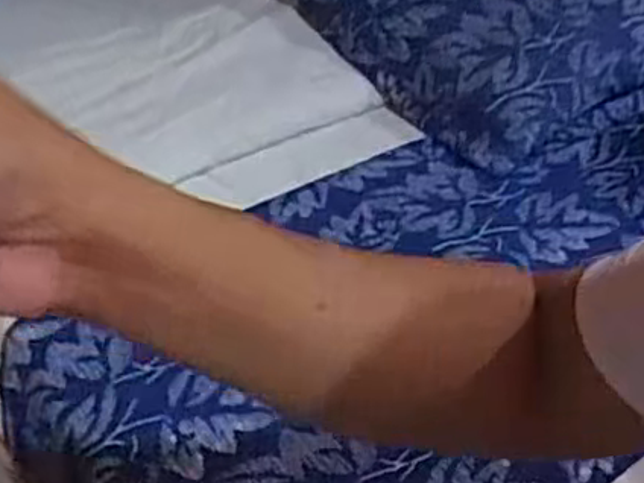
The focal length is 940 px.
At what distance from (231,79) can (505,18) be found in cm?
27.5

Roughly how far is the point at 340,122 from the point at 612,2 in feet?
0.983

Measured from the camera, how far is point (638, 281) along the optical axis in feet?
1.121

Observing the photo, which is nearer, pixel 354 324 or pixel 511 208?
pixel 354 324

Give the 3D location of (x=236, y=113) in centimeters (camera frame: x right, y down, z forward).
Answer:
(-8.1, -12.1, 91.6)

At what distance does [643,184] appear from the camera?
0.873m

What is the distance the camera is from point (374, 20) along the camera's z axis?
0.958 meters

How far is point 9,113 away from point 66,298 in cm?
5.7

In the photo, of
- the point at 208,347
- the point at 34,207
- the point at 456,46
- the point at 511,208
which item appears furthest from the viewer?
the point at 456,46

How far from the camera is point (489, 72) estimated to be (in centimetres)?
90.6

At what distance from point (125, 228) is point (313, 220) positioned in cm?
55.3

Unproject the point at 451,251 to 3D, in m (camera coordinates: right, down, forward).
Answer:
(0.112, 0.009, 0.808)

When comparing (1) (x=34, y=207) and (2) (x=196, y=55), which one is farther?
(2) (x=196, y=55)

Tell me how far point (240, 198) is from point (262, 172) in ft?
0.107

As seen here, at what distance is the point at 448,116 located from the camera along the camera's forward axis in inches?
35.78

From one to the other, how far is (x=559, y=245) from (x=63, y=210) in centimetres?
60.6

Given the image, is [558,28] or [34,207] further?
[558,28]

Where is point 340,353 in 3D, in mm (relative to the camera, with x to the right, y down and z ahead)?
(7, 40, 335)

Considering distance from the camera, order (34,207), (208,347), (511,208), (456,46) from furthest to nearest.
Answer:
1. (456,46)
2. (511,208)
3. (208,347)
4. (34,207)

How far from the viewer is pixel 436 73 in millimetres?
923

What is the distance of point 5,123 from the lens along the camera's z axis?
0.875 ft

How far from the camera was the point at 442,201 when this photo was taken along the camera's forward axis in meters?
0.856

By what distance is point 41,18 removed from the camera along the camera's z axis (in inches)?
53.34
